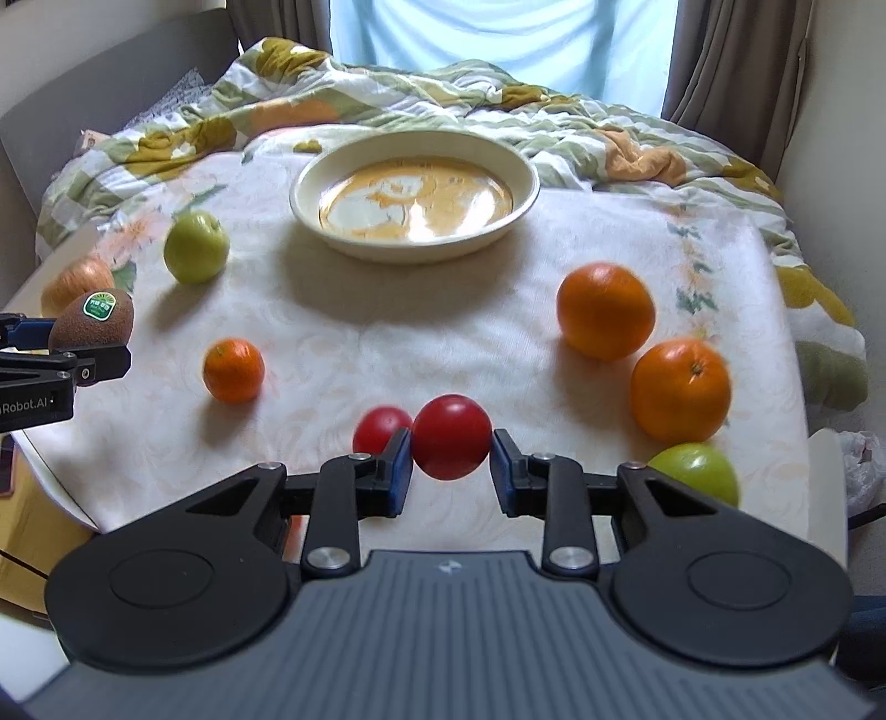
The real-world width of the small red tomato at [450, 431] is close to 1.0 inches.
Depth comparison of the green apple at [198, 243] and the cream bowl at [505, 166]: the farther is the cream bowl.
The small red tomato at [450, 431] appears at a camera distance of 5.0 inches.
